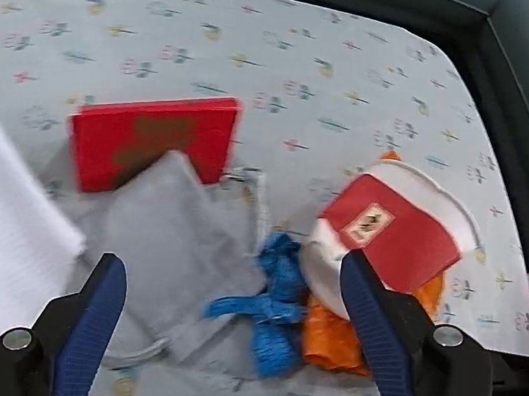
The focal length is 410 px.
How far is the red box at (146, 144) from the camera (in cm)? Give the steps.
True span ≈ 9.0 cm
Edge pixels: (71, 149), (230, 139)
Span in the image = √((230 - 71)² + (149 - 139)²) = 159 px
Depth = focal length × true span / span in the image = 410 × 9.0 / 159 = 23.2 cm
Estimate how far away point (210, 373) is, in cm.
19.3
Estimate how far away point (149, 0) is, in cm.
32.1
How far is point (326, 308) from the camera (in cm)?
19.8
